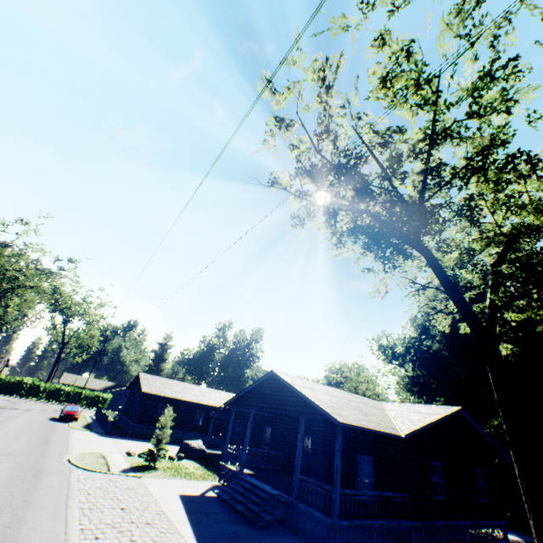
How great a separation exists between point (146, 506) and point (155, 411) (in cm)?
2420

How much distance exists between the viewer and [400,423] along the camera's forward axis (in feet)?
49.2

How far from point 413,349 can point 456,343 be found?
15.5ft

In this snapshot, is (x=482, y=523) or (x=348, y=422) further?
(x=482, y=523)

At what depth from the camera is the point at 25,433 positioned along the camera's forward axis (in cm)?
2055

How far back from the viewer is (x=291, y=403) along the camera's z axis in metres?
14.9

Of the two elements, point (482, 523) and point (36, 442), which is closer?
point (482, 523)

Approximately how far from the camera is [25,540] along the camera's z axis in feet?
24.5

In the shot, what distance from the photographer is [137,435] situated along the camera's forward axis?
28797 millimetres

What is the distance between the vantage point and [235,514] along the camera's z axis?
41.2 ft

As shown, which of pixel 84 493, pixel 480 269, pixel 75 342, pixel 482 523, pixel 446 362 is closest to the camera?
pixel 84 493

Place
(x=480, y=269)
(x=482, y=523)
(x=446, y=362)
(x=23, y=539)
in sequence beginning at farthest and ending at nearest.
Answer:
(x=446, y=362), (x=482, y=523), (x=480, y=269), (x=23, y=539)

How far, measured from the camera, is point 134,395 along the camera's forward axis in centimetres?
3697

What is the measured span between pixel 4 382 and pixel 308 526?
6286 centimetres

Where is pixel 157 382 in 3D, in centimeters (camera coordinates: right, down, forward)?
(-1521, 1476, 3619)

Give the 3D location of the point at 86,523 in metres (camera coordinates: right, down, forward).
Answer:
(-6.19, 8.40, 9.07)

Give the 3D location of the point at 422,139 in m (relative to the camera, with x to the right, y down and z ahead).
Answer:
(4.24, -3.70, 7.61)

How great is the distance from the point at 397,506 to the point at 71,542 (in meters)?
12.8

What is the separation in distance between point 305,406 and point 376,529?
5.37 m

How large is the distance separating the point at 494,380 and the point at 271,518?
34.9ft

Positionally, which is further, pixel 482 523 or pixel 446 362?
pixel 446 362

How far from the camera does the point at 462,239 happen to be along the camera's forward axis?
15680mm

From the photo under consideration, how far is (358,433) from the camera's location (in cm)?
1641
